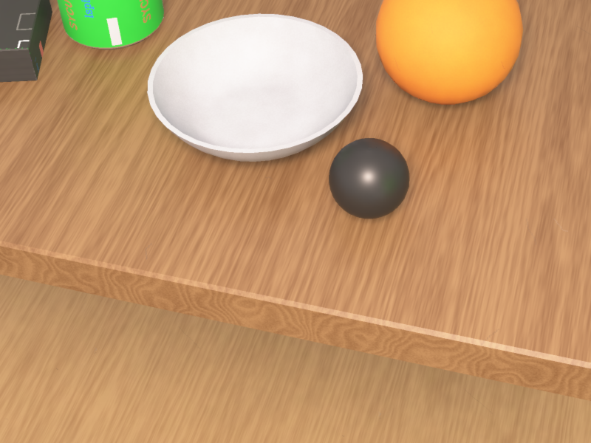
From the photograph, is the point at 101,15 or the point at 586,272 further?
the point at 101,15

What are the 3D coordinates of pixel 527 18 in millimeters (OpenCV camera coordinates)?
(150, -131, 686)

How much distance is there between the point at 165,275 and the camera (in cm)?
55.1

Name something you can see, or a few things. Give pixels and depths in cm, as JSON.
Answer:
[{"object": "bowl", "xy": [255, 86], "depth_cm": 64.5}]

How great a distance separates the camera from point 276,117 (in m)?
0.625

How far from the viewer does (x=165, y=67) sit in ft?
2.041

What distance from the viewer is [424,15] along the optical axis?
580 millimetres

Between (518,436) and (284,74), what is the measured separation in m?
0.720

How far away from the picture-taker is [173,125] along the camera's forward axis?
595 mm

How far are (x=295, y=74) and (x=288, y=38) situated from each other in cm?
2.3

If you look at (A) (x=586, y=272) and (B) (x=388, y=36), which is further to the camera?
(B) (x=388, y=36)

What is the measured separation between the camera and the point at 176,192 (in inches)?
23.30

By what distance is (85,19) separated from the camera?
661 millimetres

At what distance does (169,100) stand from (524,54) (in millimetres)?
223

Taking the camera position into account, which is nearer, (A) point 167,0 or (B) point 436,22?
(B) point 436,22

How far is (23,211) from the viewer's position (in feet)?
1.925

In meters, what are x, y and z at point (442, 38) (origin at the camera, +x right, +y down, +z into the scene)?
(0.080, -0.099, 0.577)

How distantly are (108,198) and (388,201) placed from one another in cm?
15.7
